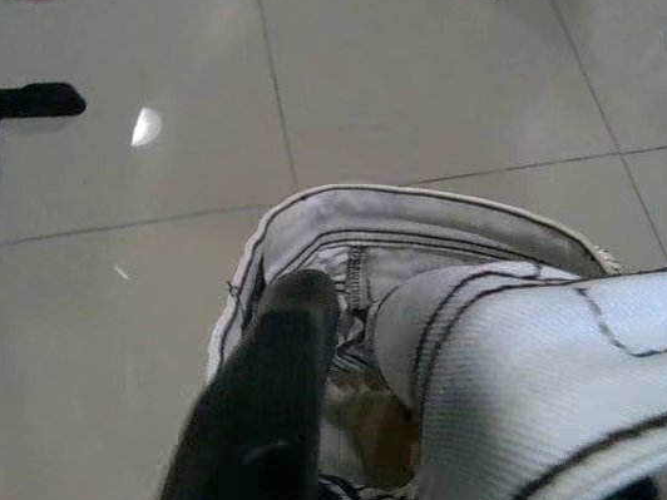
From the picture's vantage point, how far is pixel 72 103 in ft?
2.481

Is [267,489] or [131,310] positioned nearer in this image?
[267,489]

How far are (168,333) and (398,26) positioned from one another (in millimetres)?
638

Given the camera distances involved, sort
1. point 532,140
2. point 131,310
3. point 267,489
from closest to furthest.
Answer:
1. point 267,489
2. point 131,310
3. point 532,140

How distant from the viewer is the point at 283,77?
83.7cm

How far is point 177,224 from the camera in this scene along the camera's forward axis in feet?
2.416

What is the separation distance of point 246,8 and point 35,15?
33.8 cm

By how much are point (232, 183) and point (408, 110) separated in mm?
317

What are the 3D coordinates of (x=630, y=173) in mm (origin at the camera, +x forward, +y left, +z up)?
(857, -510, 131)

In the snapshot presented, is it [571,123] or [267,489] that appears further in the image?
[571,123]

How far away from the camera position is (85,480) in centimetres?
62.6

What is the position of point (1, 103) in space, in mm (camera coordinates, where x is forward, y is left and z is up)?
(740, 482, 214)

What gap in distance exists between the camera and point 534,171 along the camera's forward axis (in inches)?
33.34

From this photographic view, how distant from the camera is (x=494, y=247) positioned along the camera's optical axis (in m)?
0.247

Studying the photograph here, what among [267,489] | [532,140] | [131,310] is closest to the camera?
[267,489]

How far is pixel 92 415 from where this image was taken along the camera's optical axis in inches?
25.49

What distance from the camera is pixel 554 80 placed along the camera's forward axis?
893 millimetres

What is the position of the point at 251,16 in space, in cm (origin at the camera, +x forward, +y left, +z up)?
(86.1, 14.0, 39.8)

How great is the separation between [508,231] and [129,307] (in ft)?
1.872

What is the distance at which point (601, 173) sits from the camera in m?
0.854

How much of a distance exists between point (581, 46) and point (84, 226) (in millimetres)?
898

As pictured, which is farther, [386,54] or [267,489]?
[386,54]

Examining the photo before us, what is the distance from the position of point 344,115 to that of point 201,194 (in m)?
0.265
